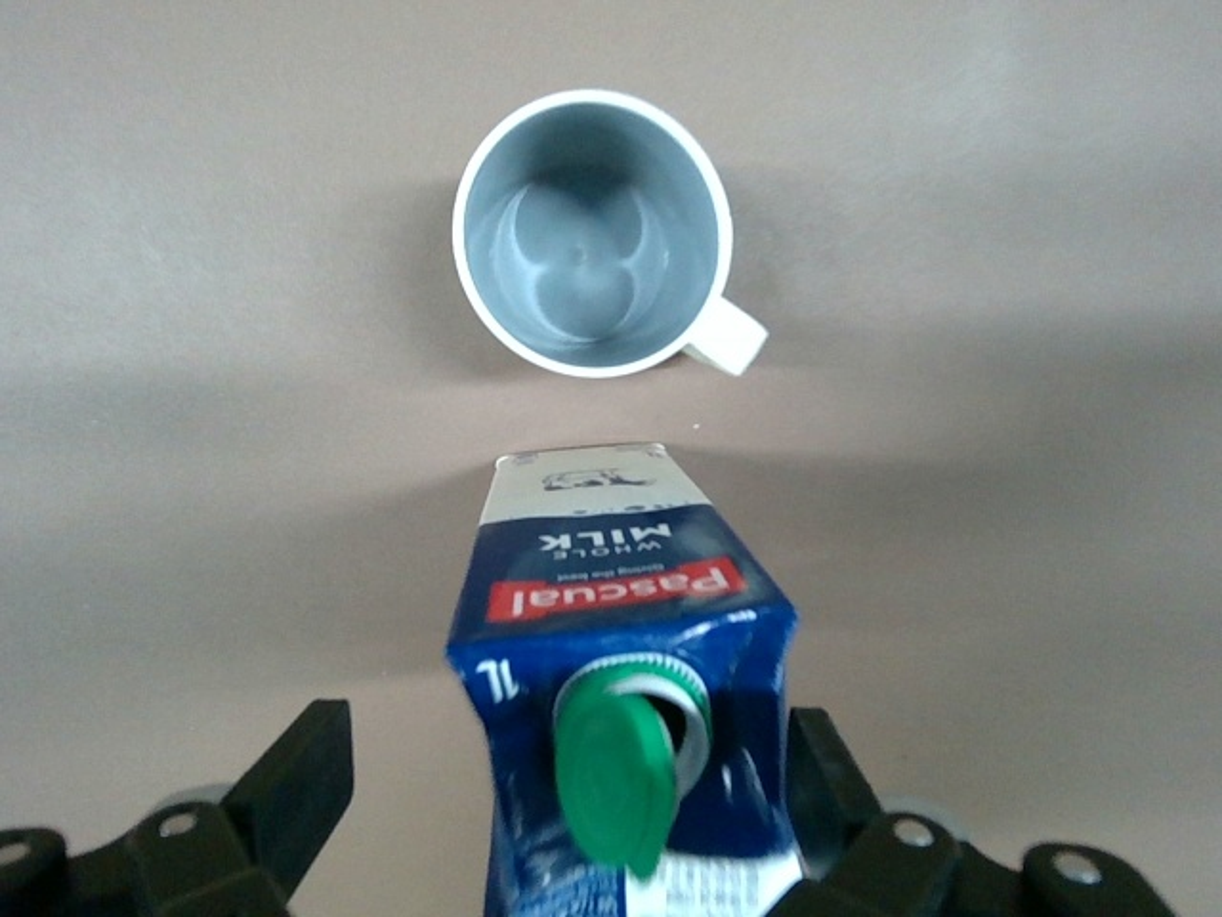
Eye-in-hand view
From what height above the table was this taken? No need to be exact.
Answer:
Roughly 32 centimetres
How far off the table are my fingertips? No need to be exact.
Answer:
Roughly 17 centimetres
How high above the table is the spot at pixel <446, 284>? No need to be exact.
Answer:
Roughly 0 centimetres
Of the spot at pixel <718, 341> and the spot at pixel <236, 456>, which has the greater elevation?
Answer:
The spot at pixel <718, 341>
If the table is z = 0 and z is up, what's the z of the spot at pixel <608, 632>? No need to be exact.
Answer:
Roughly 19 centimetres
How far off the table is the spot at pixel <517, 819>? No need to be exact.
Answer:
Roughly 19 centimetres
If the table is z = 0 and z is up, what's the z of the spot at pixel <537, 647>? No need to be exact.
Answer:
Roughly 19 centimetres
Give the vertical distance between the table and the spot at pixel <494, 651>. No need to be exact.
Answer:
Roughly 19 centimetres
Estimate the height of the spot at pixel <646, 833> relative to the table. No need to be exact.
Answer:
Roughly 21 centimetres
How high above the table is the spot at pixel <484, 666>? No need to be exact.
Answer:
Roughly 19 centimetres
